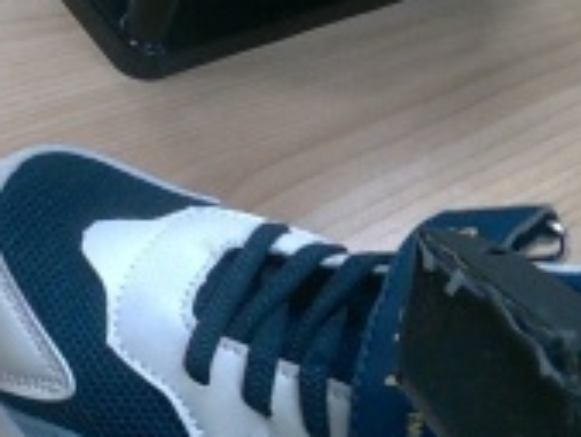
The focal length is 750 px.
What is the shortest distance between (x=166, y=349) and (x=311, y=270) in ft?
0.124

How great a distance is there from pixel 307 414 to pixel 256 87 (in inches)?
6.59

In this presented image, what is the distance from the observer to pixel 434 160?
31.0 centimetres

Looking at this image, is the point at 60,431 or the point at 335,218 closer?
the point at 60,431

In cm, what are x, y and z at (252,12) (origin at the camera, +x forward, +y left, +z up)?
(30.4, 1.6, 8.0)

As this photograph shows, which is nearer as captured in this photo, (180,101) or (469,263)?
(469,263)

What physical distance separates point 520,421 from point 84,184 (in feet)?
0.414

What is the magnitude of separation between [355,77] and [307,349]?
0.603 feet

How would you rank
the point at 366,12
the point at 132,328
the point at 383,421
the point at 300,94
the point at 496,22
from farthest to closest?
the point at 496,22 → the point at 366,12 → the point at 300,94 → the point at 132,328 → the point at 383,421

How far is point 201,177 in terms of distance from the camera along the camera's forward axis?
258 millimetres

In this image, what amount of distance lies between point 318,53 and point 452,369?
24.1cm

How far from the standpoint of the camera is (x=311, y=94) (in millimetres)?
306

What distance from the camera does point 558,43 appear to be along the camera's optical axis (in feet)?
1.295

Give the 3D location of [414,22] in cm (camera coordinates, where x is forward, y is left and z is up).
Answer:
(36.2, -5.2, 8.7)

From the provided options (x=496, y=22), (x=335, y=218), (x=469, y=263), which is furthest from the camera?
(x=496, y=22)

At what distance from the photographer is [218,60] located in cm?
29.7

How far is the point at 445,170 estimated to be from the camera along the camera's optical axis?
30.8cm

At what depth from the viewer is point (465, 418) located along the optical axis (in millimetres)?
94

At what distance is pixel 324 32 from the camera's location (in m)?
0.333

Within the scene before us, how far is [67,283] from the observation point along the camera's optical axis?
16.2cm

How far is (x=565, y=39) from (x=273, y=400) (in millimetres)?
301

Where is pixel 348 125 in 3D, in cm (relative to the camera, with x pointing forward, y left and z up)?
(30.3, -2.1, 3.5)
